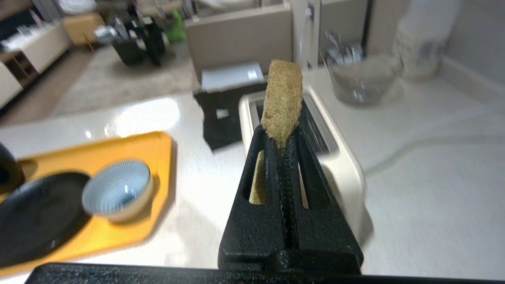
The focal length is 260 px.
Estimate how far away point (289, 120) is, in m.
0.116
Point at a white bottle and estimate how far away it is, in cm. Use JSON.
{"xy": [427, 23], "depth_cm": 59.6}
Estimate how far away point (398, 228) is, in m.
0.391
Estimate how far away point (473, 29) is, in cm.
57.9
